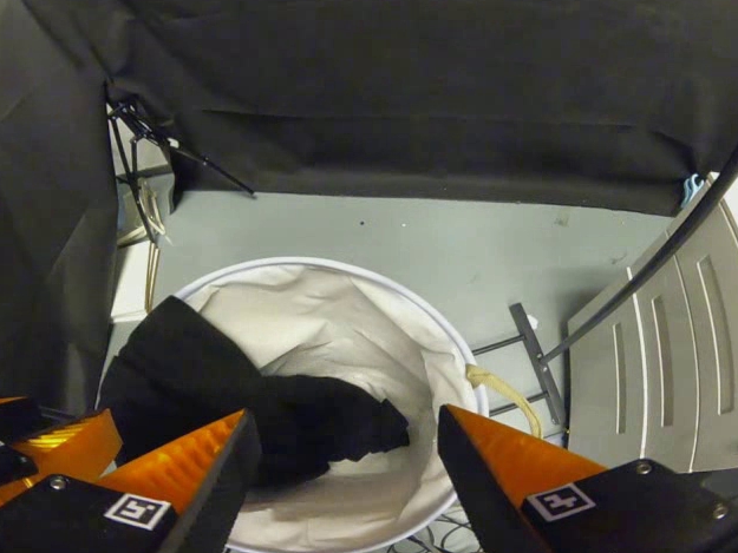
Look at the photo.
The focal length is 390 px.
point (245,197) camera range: 1087 millimeters
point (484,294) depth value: 994 millimeters
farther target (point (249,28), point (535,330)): point (535,330)
